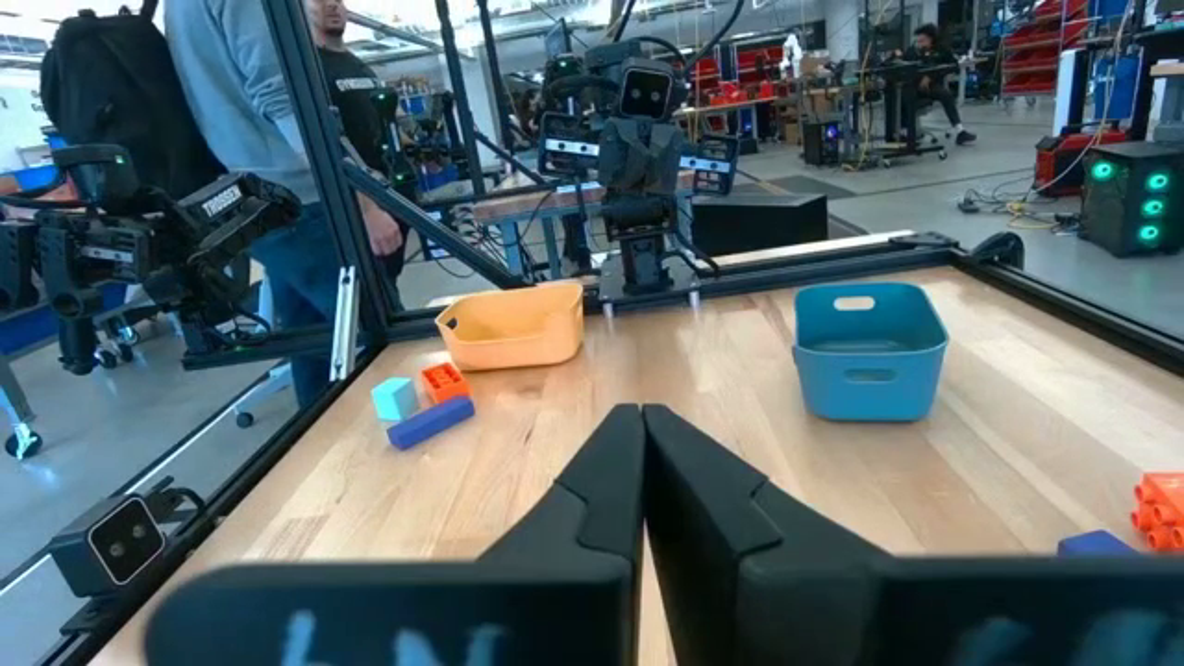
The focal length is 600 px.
From the blue tub at (x=864, y=391) to the blue-looking block at (x=454, y=409): what is the 3D move in camera-relative left/right, up/down and forward/back? I need it in inches. Count right and down and forward as positive. Format: JSON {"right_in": -12.4, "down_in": 1.1, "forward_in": 4.6}
Can you tell me if the yellow tub at (x=537, y=335) is narrow enough for a gripper that opens to 3 inches? Format: JSON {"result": false}
Can you tell me if the yellow tub at (x=537, y=335) is right or left of the blue tub at (x=864, y=391) in this shot? Format: JSON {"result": "left"}
To reach the blue tub at (x=864, y=391), which is stationary, would the yellow tub at (x=537, y=335) move closer to the camera or farther from the camera? Format: JSON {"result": "closer"}
